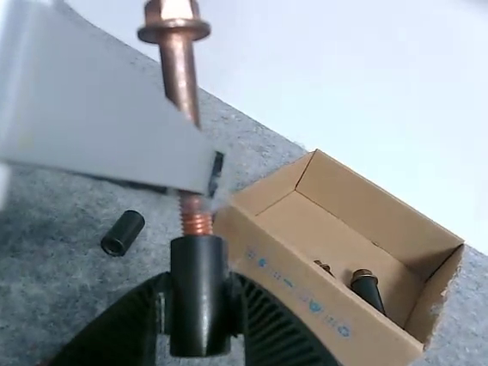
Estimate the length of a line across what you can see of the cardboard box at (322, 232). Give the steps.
Real span ≈ 15.6 cm
Endpoints: (262, 179), (433, 329)
Apparent span = √((433 − 262)² + (329 − 179)²) = 227 px
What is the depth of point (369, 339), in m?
0.231
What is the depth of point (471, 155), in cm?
39.0
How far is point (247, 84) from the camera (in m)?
0.493
